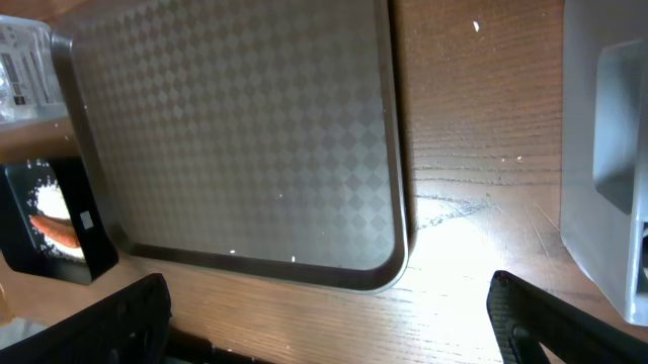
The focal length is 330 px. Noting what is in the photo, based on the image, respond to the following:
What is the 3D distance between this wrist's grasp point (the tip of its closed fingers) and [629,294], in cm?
13.0

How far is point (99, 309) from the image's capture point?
0.228 ft

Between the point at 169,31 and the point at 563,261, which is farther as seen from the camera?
the point at 169,31

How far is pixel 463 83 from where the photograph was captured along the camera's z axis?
0.728 feet

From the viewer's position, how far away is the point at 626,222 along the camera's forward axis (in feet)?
0.413

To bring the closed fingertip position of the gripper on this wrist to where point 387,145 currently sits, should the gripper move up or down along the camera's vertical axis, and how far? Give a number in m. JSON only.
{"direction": "up", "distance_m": 0.062}

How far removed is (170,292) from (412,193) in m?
0.364

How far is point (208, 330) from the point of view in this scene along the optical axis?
432mm

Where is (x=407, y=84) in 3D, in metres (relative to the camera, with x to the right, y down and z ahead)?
(0.063, -0.070, 0.238)

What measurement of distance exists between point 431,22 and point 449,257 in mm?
174

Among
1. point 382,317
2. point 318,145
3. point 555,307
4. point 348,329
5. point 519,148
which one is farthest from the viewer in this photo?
point 348,329

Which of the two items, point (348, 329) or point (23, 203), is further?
point (23, 203)

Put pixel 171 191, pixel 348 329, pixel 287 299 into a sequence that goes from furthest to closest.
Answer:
pixel 171 191 > pixel 287 299 > pixel 348 329

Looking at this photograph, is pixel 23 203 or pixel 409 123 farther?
pixel 23 203

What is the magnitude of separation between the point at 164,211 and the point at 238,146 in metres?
0.153

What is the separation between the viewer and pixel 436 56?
224mm

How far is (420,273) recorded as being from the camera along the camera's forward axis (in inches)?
10.81

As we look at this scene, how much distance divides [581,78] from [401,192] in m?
0.130

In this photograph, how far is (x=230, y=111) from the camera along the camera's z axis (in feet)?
1.028

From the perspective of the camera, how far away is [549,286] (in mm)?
233

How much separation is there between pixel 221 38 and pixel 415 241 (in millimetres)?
246

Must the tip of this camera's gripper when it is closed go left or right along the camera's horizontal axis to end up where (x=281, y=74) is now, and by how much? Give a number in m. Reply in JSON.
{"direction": "left", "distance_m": 0.033}

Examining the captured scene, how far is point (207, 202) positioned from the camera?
36.1 cm

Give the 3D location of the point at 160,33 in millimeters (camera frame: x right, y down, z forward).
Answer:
(-159, -146, 324)

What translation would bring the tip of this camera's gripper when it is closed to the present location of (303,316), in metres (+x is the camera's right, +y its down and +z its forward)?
(-0.019, 0.110, 0.254)

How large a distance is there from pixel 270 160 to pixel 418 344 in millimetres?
215

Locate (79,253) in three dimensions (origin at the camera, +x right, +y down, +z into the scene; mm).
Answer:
(-382, 115, 514)
